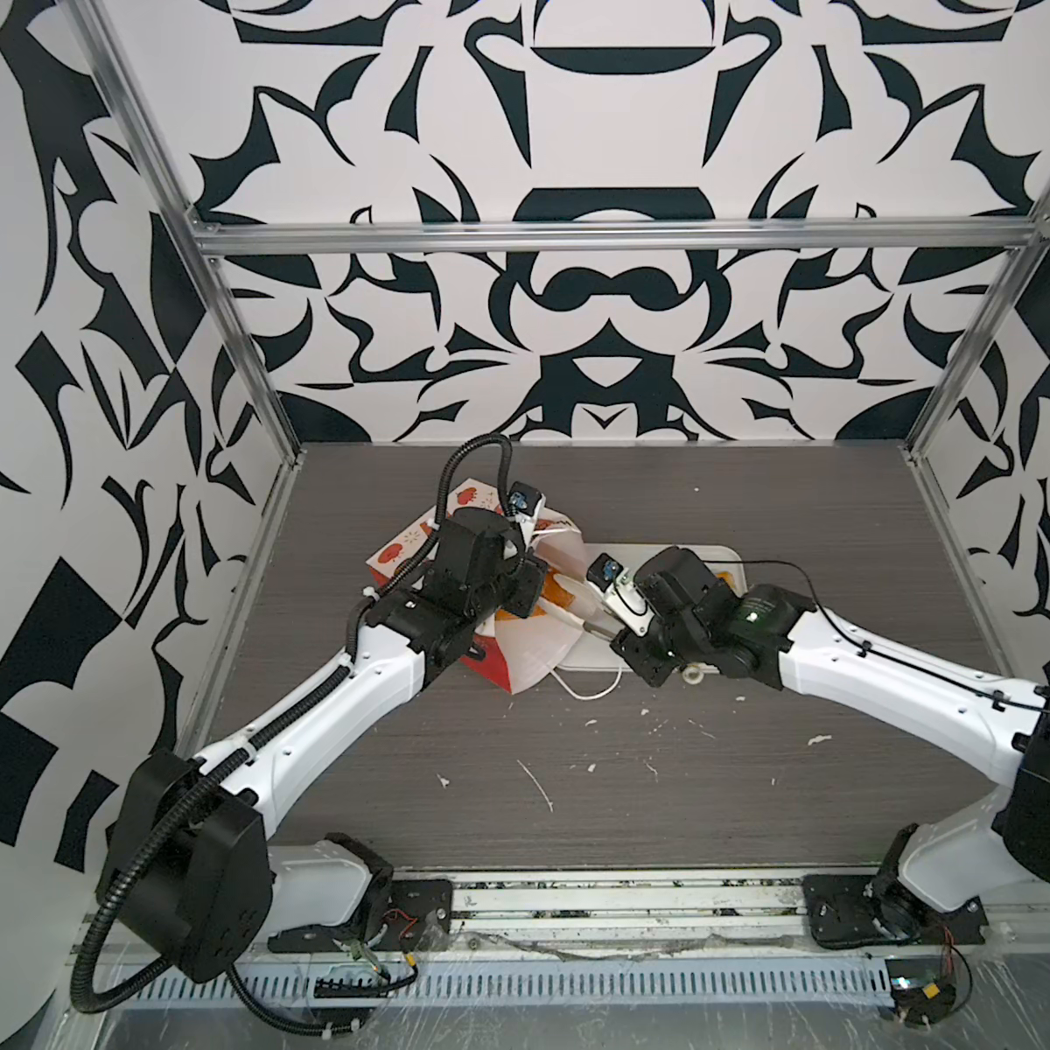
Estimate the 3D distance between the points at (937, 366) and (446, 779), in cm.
103.9
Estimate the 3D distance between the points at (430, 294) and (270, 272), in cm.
23.8
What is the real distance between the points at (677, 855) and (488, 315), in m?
0.825
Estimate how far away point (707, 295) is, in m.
1.050
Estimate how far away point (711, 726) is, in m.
0.897
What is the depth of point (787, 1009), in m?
0.697
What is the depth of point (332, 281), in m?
1.024
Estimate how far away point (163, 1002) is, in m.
0.701
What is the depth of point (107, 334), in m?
0.802
